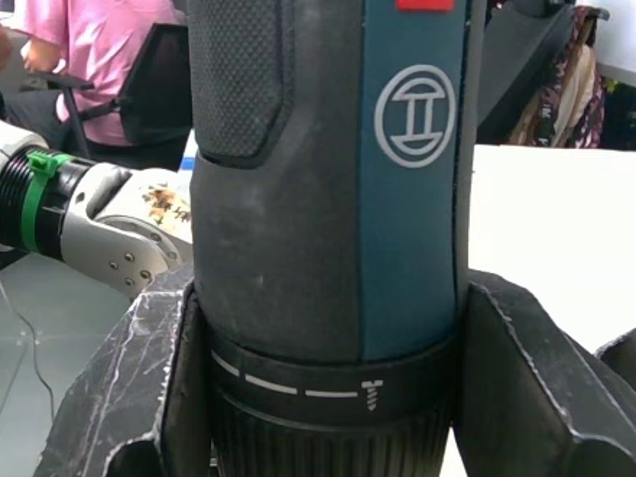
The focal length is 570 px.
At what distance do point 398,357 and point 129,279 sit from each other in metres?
0.219

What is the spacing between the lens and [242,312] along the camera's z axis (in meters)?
0.071

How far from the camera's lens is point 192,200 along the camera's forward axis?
7.4cm

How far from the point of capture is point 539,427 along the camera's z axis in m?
0.063

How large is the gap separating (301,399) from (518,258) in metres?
0.406

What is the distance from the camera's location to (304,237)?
0.065 m

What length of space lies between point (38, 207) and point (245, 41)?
0.233 meters

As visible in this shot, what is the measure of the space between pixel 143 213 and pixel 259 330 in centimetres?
20.2

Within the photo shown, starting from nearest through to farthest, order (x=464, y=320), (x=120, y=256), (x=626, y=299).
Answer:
(x=464, y=320) → (x=120, y=256) → (x=626, y=299)

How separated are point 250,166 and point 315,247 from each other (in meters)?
0.012

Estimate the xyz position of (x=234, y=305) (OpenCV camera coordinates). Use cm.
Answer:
(-1.0, 0.8, 7.1)

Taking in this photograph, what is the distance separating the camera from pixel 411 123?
0.209 ft

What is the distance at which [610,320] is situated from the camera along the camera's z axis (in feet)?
1.241

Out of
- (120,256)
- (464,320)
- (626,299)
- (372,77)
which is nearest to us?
(372,77)

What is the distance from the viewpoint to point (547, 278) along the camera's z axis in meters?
0.422

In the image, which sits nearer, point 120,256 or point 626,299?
point 120,256

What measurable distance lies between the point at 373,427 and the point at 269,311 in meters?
0.021

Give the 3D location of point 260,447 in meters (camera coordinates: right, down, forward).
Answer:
(-0.008, 0.028, 0.078)

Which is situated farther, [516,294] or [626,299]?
[626,299]

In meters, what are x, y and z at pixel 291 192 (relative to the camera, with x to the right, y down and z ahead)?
(-0.003, -0.005, 0.064)

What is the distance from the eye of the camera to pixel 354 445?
0.076 m

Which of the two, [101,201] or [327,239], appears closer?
[327,239]

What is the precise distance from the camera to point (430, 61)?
0.063 m
